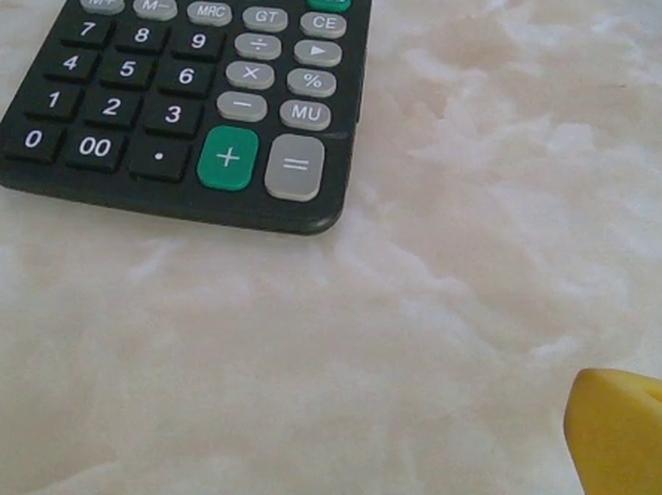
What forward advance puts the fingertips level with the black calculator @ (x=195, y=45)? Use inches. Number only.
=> 5.5
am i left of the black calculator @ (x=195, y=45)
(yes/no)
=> No.
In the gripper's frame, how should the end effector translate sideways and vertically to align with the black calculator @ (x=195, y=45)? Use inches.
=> left 1.1 / up 1.0
